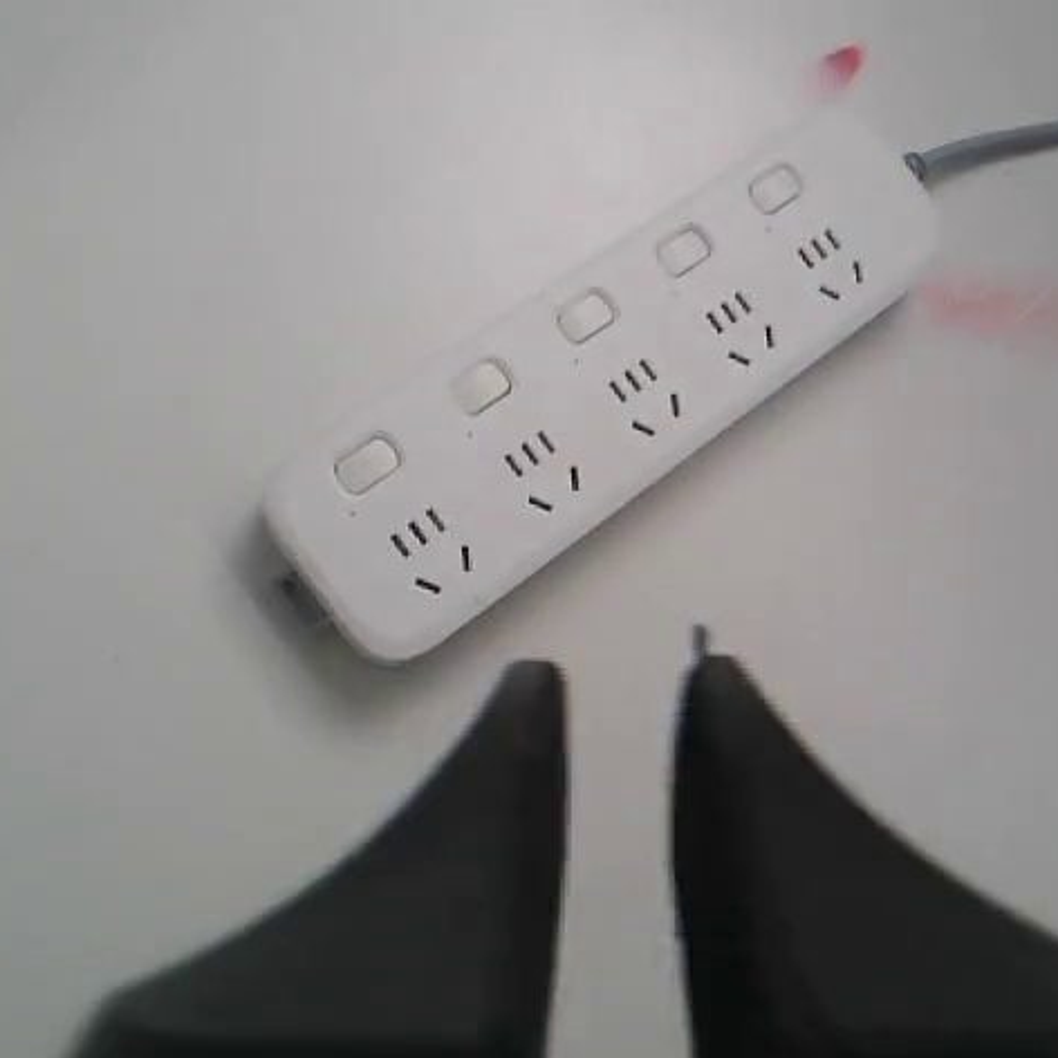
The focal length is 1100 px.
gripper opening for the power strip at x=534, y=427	7 cm
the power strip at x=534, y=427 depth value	34 cm
